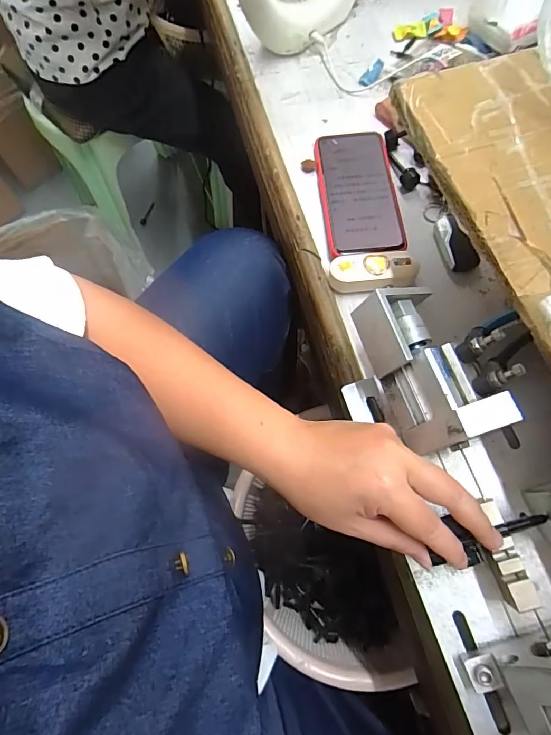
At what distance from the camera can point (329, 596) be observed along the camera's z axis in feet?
1.696

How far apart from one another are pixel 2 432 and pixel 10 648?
85mm

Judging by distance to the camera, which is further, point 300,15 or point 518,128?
point 300,15

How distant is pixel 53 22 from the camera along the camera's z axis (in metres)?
0.671

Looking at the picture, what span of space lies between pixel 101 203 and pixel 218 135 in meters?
0.335

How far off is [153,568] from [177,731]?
0.211 feet

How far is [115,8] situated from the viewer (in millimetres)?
697

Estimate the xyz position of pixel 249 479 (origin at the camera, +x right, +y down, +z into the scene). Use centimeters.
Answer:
(-3.3, 14.4, 54.2)

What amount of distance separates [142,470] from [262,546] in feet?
1.088

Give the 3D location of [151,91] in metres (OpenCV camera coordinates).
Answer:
(-0.230, -0.514, 0.780)

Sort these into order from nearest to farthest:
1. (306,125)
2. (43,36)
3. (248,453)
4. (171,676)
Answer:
1. (171,676)
2. (248,453)
3. (306,125)
4. (43,36)

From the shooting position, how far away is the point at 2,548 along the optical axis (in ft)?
0.563

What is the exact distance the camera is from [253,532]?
0.519 metres

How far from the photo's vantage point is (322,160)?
18.34 inches

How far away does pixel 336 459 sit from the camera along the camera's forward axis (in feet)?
0.896

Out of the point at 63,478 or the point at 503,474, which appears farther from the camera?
the point at 503,474

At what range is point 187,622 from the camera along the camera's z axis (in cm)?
20.9

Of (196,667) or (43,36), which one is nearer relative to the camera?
(196,667)

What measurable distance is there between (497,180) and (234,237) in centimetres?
26.2

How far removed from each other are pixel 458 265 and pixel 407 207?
0.289 ft

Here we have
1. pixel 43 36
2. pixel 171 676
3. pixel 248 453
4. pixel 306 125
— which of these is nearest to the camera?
pixel 171 676

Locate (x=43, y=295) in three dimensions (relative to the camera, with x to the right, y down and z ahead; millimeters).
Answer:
(-168, -52, 302)

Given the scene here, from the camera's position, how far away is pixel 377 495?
0.839 feet
